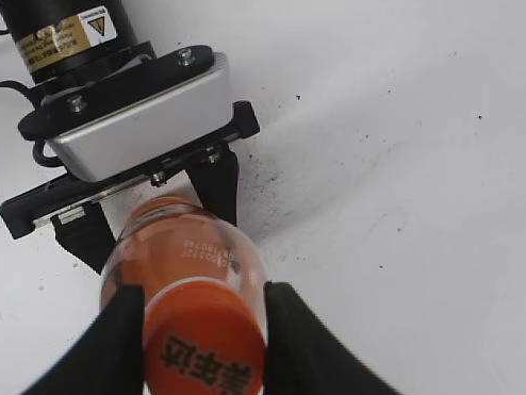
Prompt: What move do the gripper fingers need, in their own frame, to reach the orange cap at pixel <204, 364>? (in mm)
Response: Left 0 mm, down 1 mm, back 11 mm.

